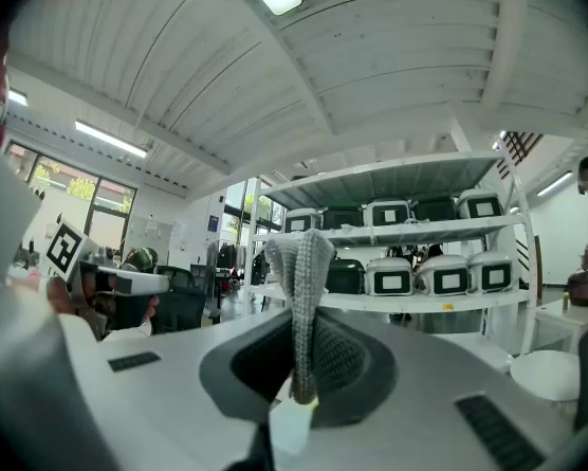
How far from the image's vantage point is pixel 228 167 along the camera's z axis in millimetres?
2712

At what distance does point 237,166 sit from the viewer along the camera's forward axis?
2638 mm

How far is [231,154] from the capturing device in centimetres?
238.5

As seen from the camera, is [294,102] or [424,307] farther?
[294,102]

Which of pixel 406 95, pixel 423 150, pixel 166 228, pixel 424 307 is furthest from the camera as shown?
pixel 166 228

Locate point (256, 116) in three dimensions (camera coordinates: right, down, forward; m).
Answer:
(-0.481, -1.452, 1.651)

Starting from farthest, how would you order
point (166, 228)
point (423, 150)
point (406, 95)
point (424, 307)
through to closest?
point (166, 228) → point (423, 150) → point (406, 95) → point (424, 307)

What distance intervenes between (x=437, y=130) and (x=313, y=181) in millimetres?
1586

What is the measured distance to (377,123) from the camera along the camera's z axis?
146.7 cm

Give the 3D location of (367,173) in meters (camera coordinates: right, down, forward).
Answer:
(0.511, -0.434, 0.992)

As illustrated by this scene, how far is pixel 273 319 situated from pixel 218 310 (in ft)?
5.506

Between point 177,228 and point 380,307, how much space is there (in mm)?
4035

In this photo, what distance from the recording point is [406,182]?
103.9cm

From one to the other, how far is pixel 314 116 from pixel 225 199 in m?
3.843

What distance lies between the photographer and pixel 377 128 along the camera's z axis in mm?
1477

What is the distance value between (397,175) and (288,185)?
2.754 feet

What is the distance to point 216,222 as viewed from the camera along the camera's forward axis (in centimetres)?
424.8

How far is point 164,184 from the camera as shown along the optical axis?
3.072m

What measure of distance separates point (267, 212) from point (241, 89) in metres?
4.414

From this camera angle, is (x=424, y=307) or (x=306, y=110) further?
(x=306, y=110)

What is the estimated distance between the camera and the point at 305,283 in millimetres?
92

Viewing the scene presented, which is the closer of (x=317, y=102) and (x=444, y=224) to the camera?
(x=444, y=224)

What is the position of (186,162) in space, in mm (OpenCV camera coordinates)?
(-2049, -1351, 2534)
